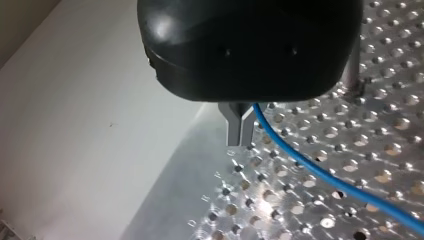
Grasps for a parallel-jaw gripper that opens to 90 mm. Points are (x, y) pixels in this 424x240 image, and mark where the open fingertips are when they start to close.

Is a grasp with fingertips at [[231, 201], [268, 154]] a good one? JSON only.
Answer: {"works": false, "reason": "finger_hits_object"}

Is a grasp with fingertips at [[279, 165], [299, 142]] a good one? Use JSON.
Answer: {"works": true}

